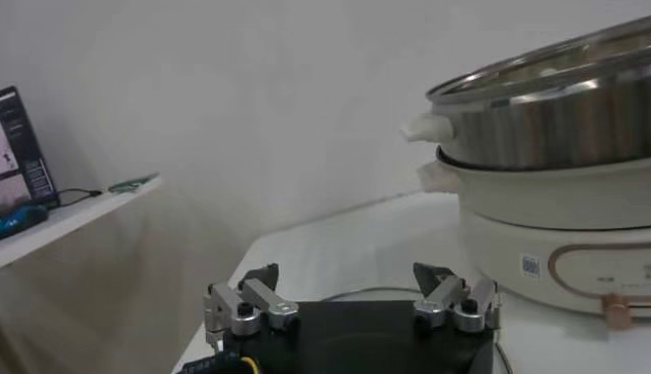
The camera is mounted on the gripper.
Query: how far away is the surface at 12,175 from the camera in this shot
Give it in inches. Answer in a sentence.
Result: The distance from the camera to the surface at 12,175 is 28.5 in.
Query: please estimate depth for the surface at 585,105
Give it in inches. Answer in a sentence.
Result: From where the picture was taken, the surface at 585,105 is about 9.1 in away.
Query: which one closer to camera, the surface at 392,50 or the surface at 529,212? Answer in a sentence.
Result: The surface at 392,50 and the surface at 529,212 differ in depth, and the closer of them is the surface at 529,212.
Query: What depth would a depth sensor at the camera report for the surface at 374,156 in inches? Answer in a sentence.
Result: In this image, the depth of the surface at 374,156 is roughly 28.1 in.
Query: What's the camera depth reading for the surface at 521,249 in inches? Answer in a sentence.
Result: The estimated depth of the surface at 521,249 from the camera is 12.0 in.
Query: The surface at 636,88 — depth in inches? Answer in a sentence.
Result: In this image, the depth of the surface at 636,88 is roughly 8.5 in.
